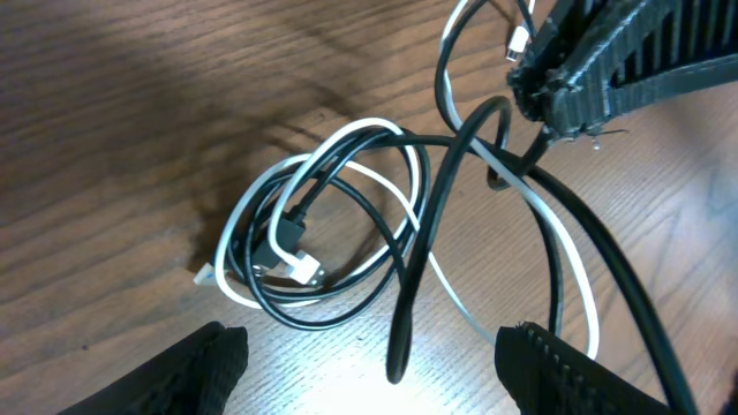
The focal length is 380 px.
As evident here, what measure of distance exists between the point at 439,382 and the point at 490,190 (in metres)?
0.131

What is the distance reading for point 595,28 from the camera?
8.3cm

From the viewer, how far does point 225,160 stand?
0.625ft

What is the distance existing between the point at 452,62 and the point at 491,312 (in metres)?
0.173

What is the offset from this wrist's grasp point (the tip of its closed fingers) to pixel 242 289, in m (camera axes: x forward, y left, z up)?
(0.094, 0.065, -0.008)

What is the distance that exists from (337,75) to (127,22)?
106 mm

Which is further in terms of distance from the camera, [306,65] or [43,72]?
[306,65]

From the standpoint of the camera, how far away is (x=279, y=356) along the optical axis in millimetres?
195

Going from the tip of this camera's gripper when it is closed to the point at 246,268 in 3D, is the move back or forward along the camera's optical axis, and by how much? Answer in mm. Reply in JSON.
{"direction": "forward", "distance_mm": 80}

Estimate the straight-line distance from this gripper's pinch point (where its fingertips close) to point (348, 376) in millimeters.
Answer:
130

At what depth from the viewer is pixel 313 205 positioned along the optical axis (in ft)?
0.682

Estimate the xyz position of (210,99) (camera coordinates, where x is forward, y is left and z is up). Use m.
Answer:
(0.190, 0.082, 0.055)

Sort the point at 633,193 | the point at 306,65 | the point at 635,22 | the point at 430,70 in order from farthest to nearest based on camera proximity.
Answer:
1. the point at 633,193
2. the point at 430,70
3. the point at 306,65
4. the point at 635,22

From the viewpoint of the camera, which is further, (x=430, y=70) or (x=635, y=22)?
(x=430, y=70)

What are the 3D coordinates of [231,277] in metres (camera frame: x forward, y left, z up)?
(0.188, 0.071, -0.035)

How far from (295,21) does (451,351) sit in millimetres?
220

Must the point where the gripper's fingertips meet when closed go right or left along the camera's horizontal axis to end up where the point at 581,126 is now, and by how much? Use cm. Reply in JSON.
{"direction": "right", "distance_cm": 5.3}

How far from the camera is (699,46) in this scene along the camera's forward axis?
0.290 ft

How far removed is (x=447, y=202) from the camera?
0.806 ft

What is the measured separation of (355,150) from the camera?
18.5 centimetres

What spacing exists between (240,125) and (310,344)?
0.122 meters

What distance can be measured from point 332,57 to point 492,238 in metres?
0.158

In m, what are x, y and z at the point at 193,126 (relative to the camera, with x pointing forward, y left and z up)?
(0.186, 0.089, 0.041)

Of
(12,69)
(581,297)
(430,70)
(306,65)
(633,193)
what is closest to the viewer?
(12,69)

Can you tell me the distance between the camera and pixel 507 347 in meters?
0.089

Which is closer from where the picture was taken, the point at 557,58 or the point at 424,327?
the point at 557,58

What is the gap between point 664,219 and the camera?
13.60 inches
